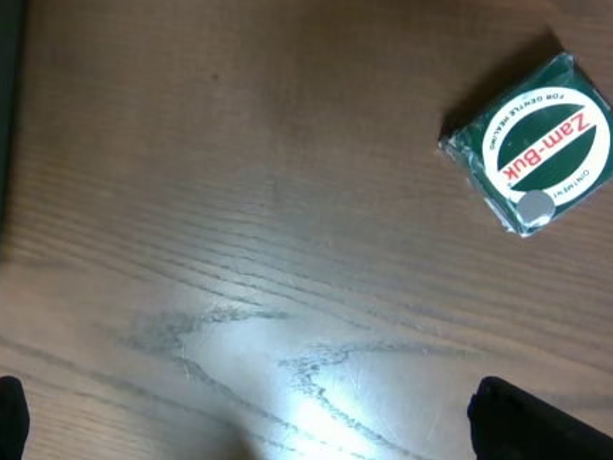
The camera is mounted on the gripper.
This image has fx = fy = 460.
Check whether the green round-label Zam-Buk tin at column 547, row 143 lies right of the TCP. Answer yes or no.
yes
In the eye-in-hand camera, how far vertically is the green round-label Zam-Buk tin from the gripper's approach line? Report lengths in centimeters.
Just 2.0 cm up.
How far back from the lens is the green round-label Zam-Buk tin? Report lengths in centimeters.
The green round-label Zam-Buk tin sits about 21.4 cm away.
